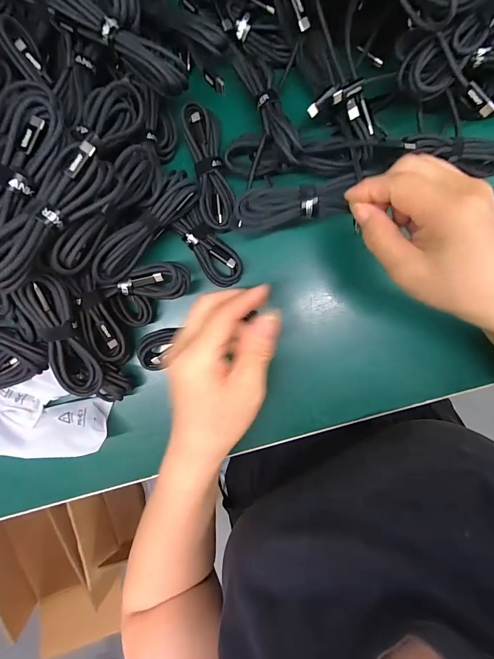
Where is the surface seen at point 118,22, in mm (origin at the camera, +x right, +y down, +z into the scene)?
(-95, -229, 241)

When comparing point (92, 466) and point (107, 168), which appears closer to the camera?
point (107, 168)

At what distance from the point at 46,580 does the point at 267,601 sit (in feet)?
3.011

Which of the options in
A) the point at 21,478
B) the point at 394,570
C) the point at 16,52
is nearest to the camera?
the point at 394,570

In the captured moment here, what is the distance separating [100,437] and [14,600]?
819 mm

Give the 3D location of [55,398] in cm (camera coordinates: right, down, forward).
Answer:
(-18.5, 6.6, 31.2)

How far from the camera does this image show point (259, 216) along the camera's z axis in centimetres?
25.2

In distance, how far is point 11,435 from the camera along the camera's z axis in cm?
29.8

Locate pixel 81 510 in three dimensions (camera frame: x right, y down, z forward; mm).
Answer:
(-362, 397, 708)

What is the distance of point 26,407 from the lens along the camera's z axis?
30.5cm

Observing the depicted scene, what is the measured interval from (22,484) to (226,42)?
18.04 inches

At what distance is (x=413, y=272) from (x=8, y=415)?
362mm

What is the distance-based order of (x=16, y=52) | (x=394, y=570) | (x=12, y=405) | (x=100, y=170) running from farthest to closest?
(x=12, y=405) → (x=16, y=52) → (x=100, y=170) → (x=394, y=570)

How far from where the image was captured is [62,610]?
0.819 m

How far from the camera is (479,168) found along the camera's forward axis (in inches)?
11.76

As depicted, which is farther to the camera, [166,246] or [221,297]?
[166,246]

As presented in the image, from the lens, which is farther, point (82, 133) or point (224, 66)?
point (224, 66)

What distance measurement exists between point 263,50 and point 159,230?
0.615 ft

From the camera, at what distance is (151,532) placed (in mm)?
268

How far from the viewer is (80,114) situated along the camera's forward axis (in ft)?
0.804

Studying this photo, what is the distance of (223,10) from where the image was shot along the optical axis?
0.892ft

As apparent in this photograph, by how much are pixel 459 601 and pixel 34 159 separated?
1.153 ft

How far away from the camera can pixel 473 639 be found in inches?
6.02
